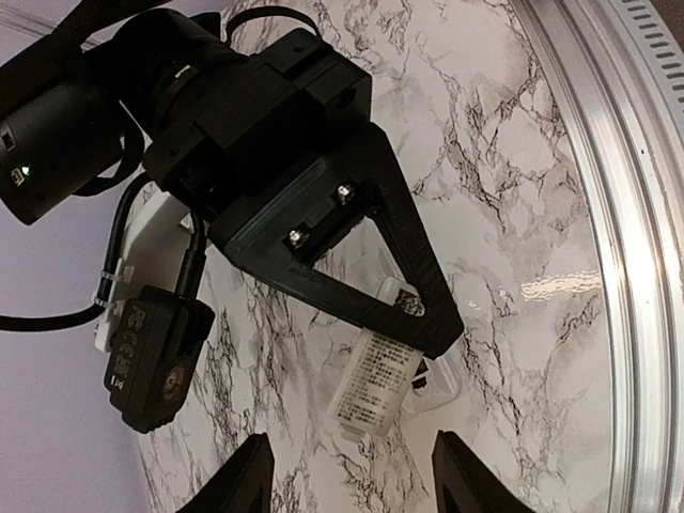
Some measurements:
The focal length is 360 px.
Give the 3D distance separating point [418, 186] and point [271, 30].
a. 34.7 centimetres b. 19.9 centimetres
a
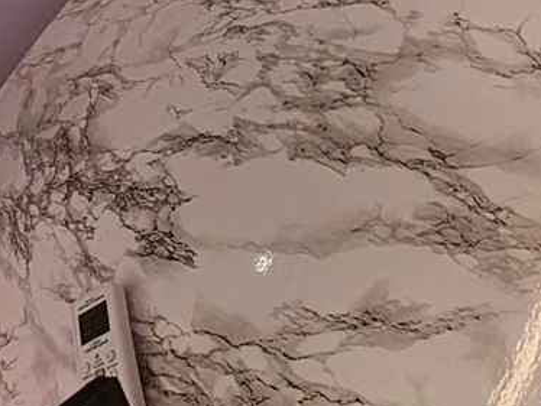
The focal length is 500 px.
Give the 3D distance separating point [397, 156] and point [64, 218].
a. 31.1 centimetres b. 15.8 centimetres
a
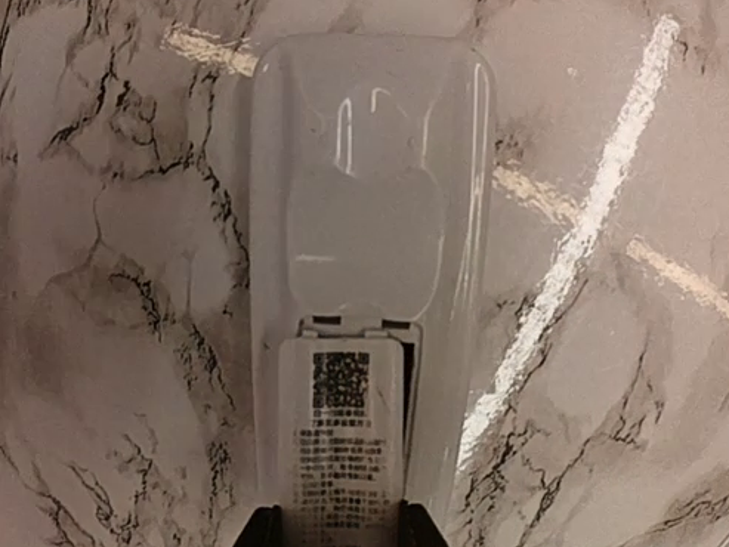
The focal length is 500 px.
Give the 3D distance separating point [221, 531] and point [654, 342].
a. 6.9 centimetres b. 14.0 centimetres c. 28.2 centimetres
b
